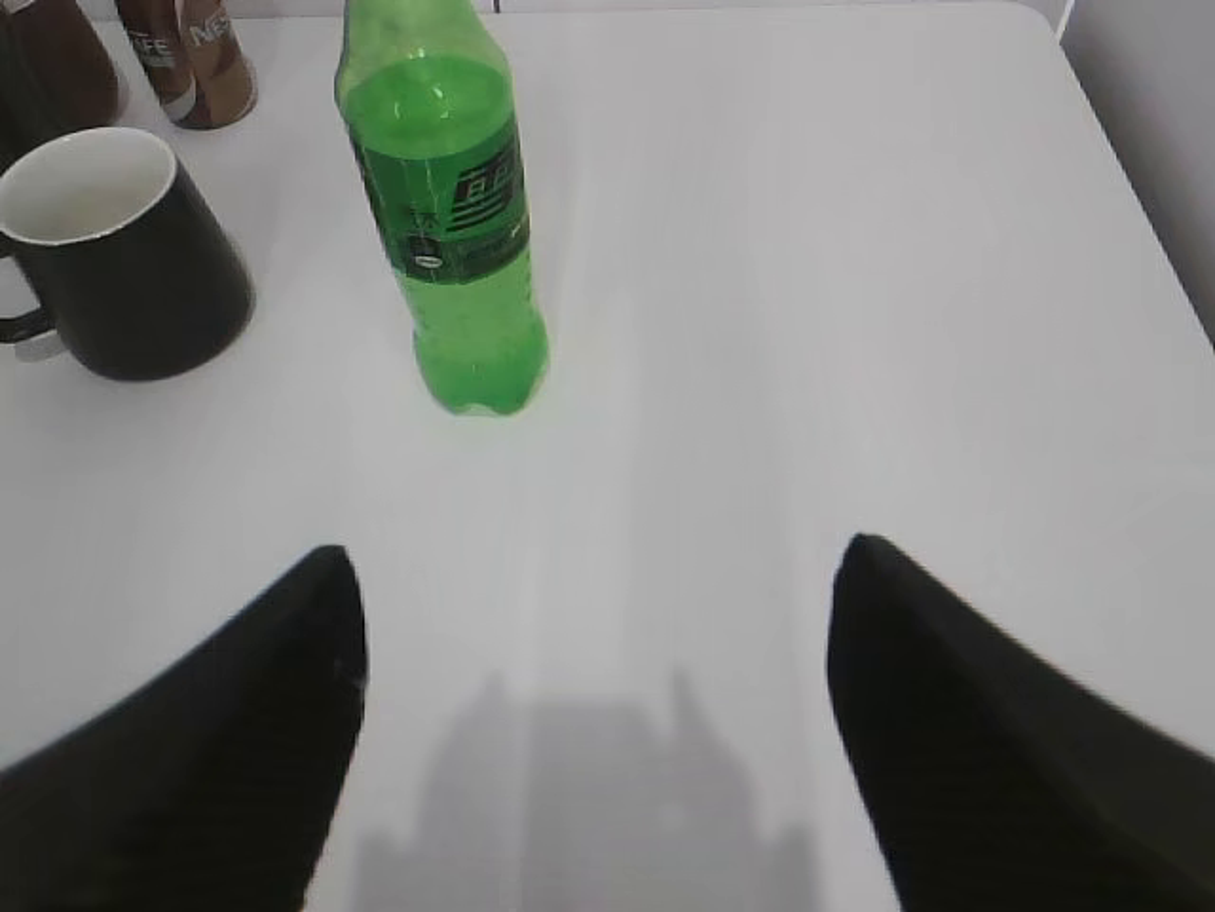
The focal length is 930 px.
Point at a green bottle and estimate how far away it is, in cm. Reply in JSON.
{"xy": [424, 76], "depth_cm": 28.8}
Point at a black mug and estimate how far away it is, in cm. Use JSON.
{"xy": [128, 261], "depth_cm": 40.8}
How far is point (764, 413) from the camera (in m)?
0.423
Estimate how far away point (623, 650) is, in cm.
35.9
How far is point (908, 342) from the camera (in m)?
0.444
